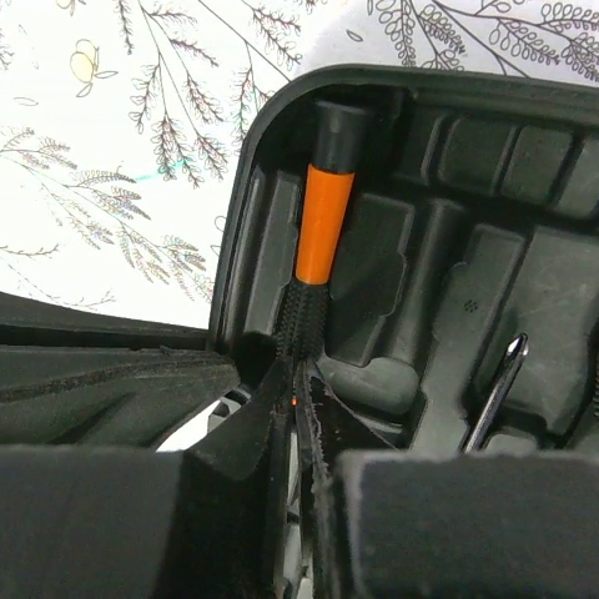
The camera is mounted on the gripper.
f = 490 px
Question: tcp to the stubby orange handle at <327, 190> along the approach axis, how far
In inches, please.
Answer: 0.7

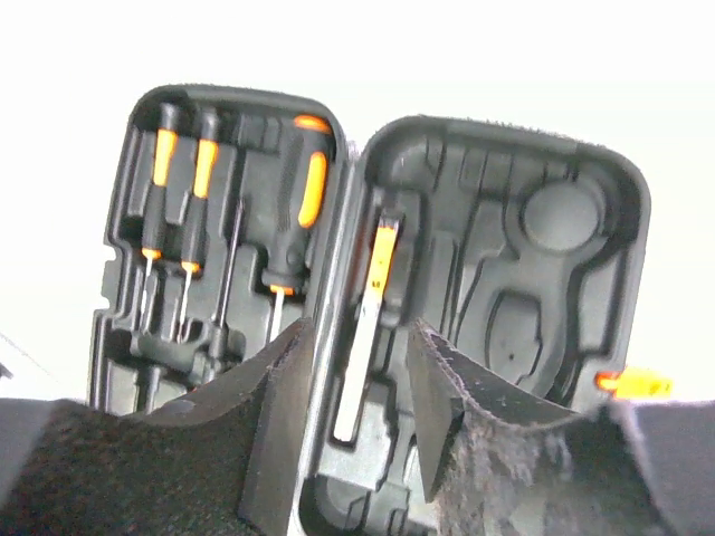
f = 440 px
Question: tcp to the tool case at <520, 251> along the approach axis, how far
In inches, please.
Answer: 3.0

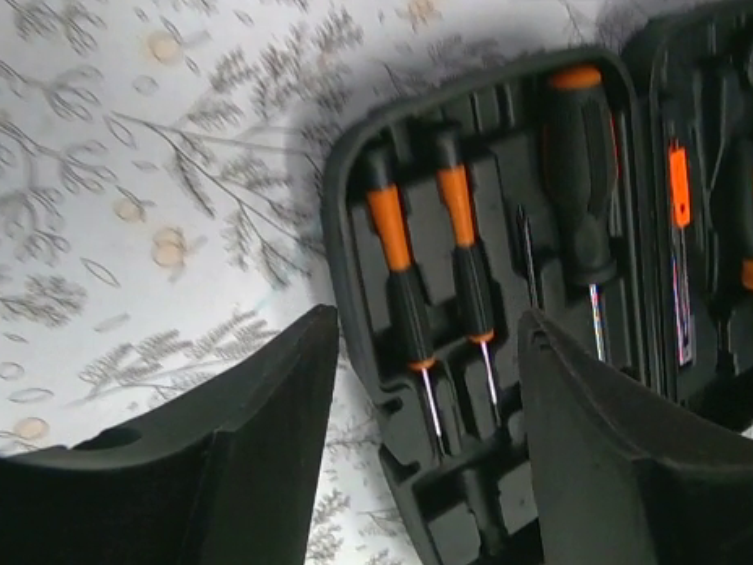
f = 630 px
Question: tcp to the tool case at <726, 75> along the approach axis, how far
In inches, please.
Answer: 7.1

